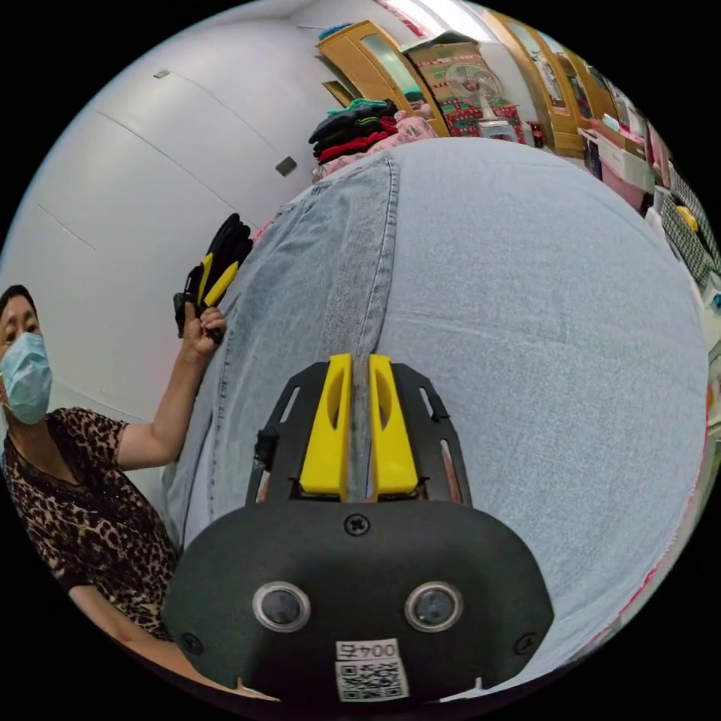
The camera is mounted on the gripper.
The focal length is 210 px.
point (538, 301) distance from viewpoint (meters): 0.13
point (429, 456) depth estimate (meters): 0.07
extra camera distance point (478, 224) compared to point (485, 489) (meters): 0.07
lens-to-point (530, 343) distance (meters): 0.12
point (447, 271) depth estimate (meters): 0.18
depth at point (460, 273) (meters): 0.17
